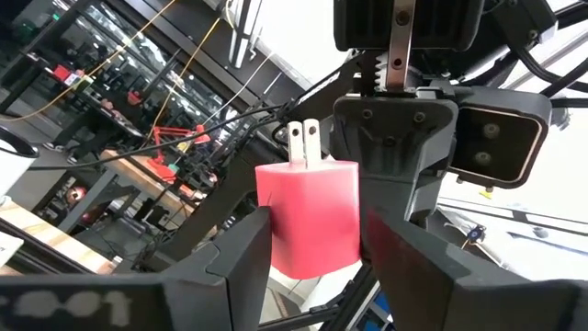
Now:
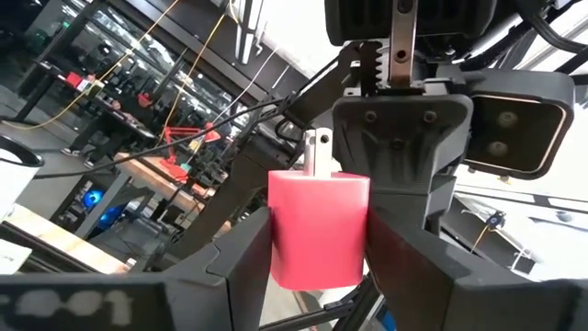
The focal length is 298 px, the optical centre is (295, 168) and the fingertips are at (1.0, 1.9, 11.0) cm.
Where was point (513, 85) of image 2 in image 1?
[497, 100]
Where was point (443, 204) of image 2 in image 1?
[429, 204]
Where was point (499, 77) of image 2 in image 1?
[485, 93]
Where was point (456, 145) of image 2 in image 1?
[442, 146]
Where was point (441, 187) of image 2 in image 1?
[427, 185]
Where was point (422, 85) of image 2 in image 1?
[414, 90]
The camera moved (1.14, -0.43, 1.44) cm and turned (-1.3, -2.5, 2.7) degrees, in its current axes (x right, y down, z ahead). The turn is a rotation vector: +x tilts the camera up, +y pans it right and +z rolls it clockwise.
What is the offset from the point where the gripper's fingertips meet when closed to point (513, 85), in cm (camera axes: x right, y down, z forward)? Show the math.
Same point in image 1: (497, 100)
Lens distortion: small
With the camera's turn undone = (497, 100) rotated by (1.3, 2.5, -2.7) degrees = (514, 80)
Disparity in y = 80 − 85 = -5 px, too small to triangulate
Depth ≈ 14.8 cm
Right of the camera = (x − centre x) × depth ÷ focal length = (513 − 295) × 14.8 ÷ 298 = 10.8 cm
Down from the camera = (y − centre y) × depth ÷ focal length = (85 − 168) × 14.8 ÷ 298 = -4.1 cm
From the fingertips = (right, down, depth) − fingertips = (10.8, -4.1, 14.8) − (1.0, 1.9, 11.0) = (9.8, -6.0, 3.8) cm
If I closed now, would that point be between the fingertips? no
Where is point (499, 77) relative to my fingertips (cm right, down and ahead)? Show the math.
Same point in image 1: (485, 93)
Lens distortion: small
With the camera's turn undone = (485, 93) rotated by (1.3, 2.5, -2.7) degrees = (501, 74)
Disparity in y = 74 − 77 = -3 px, too small to triangulate
Depth ≈ 15.5 cm
Right of the camera = (x − centre x) × depth ÷ focal length = (499 − 295) × 15.5 ÷ 298 = 10.6 cm
Down from the camera = (y − centre y) × depth ÷ focal length = (77 − 168) × 15.5 ÷ 298 = -4.7 cm
From the fingertips = (right, down, depth) − fingertips = (10.6, -4.7, 15.5) − (1.0, 1.9, 11.0) = (9.6, -6.6, 4.5) cm
If I closed now, would that point be between the fingertips? no
